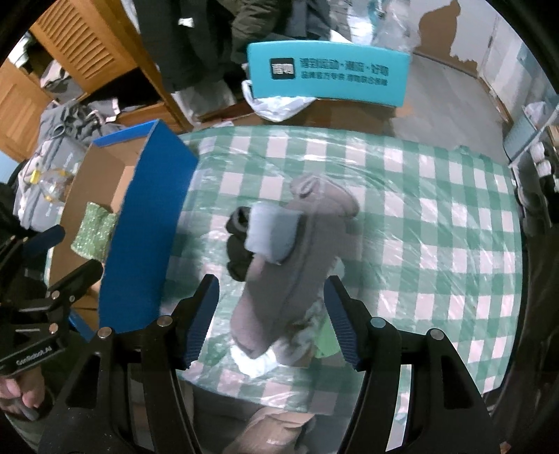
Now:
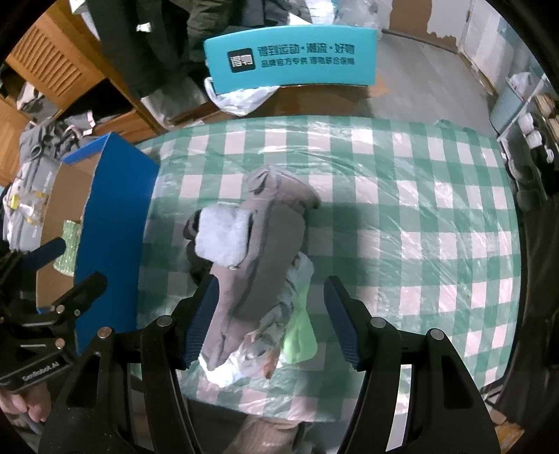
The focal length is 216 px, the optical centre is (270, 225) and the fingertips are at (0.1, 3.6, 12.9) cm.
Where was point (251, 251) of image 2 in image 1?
[297, 249]
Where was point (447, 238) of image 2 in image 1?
[459, 253]
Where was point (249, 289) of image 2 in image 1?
[297, 283]
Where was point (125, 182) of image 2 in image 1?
[167, 171]
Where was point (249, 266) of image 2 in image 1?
[296, 263]
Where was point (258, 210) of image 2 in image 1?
[306, 212]
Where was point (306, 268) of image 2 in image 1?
[339, 270]
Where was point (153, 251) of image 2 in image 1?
[186, 242]
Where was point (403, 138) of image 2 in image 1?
[428, 161]
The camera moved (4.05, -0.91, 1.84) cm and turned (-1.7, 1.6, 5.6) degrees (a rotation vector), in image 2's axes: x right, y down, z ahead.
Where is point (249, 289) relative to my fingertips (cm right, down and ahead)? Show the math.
Match in image 1: (297, 283)
Lens distortion: small
With the camera's turn undone = (297, 283) rotated by (1.7, -1.6, -5.6) degrees = (296, 273)
Disparity in x = 296 - 249 = 47 px
Pixels from centre = 296 - 270 = 26 px
Depth = (focal length · move right - pixels from centre · move ahead) / disparity = (216 · 4.05 - 26 · 1.84) / 47 = (874.8 - 47.84) / 47 = 826.96 / 47 = 17.6 cm
Right of the camera ≈ -1.7 cm
Down from the camera ≈ 5.4 cm
From the fingertips = (right, down, depth) - fingertips = (-1.7, 5.4, 17.6) - (0.1, 3.6, 12.9) = (-1.8, 1.8, 4.7) cm
Between the fingers? no
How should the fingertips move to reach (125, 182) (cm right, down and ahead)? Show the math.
Match in image 1: (167, 171)
Lens distortion: too large to triangulate
Estimated depth ≈ 24.2 cm
Right of the camera ≈ -19.7 cm
Down from the camera ≈ -6.0 cm
From the fingertips = (right, down, depth) - fingertips = (-19.7, -6.0, 24.2) - (0.1, 3.6, 12.9) = (-19.8, -9.6, 11.3) cm
Between the fingers? no
